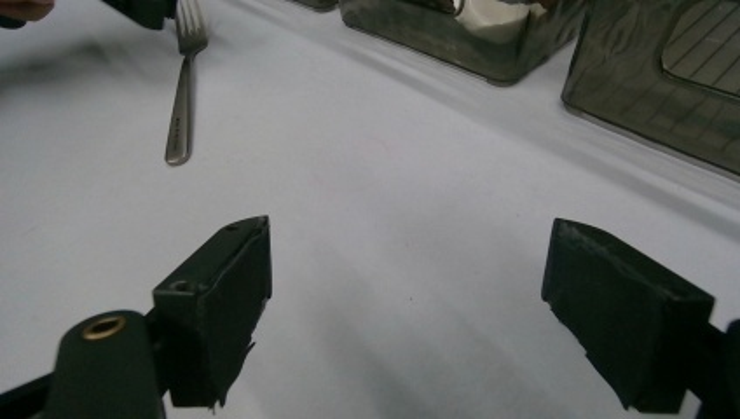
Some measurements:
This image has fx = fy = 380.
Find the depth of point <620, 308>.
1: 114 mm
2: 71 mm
2
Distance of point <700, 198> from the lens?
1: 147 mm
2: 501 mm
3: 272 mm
1
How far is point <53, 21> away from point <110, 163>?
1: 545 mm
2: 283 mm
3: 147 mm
2
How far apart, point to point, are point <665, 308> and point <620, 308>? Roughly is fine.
10 mm
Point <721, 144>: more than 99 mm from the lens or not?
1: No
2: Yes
2
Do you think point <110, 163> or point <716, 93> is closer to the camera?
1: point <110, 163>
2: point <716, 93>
2
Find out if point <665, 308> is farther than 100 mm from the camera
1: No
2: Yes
1
